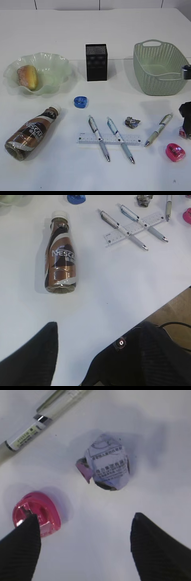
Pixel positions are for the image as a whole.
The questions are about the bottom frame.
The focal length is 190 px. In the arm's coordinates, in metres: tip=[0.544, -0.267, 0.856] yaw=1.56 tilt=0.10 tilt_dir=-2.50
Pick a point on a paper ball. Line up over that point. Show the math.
Paper ball: at (108, 468)
Where the gripper would land: (87, 483)
Error right in the image ≈ 0.018 m
Error up in the image ≈ 0.020 m
Image right, in the arm's axes = (cos(yaw), sin(yaw)) = (cos(1.56), sin(1.56)) = (0.011, 1.000)
Image up, in the arm's axes = (-sin(yaw), cos(yaw)) = (-1.000, 0.011)
Move = error right * image right + error up * image up = 0.018 * (0.011, 1.000) + 0.020 * (-1.000, 0.011) = (-0.020, 0.018) m
Goal = tip + move = (0.544, -0.267) + (-0.020, 0.018) = (0.524, -0.249) m
Length of the move = sqrt((-0.020)^2 + 0.018^2) = 0.027 m
Lined up already (within 0.02 m)? 0.027 >= 0.02, so no
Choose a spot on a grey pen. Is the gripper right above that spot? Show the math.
Grey pen: at (18, 442)
Where the gripper would land: (87, 483)
Error right in the image ≈ -0.056 m
Error up in the image ≈ 0.037 m
Image right, in the arm's axes = (cos(yaw), sin(yaw)) = (cos(1.56), sin(1.56)) = (0.011, 1.000)
Image up, in the arm's axes = (-sin(yaw), cos(yaw)) = (-1.000, 0.011)
Move = error right * image right + error up * image up = -0.056 * (0.011, 1.000) + 0.037 * (-1.000, 0.011) = (-0.038, -0.056) m
Goal = tip + move = (0.544, -0.267) + (-0.038, -0.056) = (0.506, -0.323) m
Length of the move = sqrt((-0.038)^2 + (-0.056)^2) = 0.068 m
Lined up (within 0.02 m)? 0.068 >= 0.02, so no
